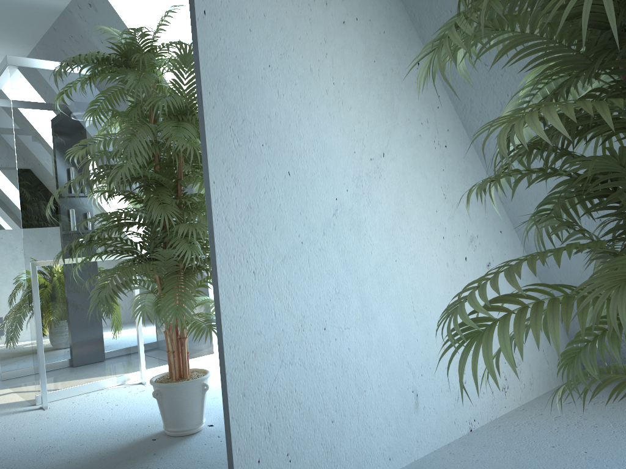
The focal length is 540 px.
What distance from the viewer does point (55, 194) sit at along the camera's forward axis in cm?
129

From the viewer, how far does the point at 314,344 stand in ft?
5.74

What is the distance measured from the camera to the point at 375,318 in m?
1.94

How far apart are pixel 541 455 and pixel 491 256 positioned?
84cm

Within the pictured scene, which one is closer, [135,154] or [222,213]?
[135,154]

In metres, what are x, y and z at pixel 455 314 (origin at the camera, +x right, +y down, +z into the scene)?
(0.23, 0.13, 0.87)

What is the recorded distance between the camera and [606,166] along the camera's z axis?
0.93 meters

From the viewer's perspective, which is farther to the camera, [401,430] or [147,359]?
[401,430]

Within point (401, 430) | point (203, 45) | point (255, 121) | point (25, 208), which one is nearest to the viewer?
point (25, 208)

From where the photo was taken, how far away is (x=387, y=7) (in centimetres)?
208

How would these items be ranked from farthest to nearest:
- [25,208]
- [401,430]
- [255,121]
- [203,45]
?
[401,430] > [255,121] > [203,45] > [25,208]

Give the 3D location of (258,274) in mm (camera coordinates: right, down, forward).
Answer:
(-162, 120, 1627)

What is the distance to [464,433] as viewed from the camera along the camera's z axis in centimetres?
224

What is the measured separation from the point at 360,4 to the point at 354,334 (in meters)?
1.19

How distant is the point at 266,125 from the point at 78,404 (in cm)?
93

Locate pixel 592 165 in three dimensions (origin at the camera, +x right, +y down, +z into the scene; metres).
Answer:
(0.44, -0.11, 0.85)

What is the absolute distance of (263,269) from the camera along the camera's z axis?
5.37 feet

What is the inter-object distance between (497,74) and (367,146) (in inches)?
24.3

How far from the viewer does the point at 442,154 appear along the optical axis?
7.40ft

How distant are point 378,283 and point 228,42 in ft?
3.14

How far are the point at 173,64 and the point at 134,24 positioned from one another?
14cm

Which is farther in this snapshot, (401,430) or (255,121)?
(401,430)

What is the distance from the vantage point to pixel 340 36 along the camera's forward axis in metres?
1.91
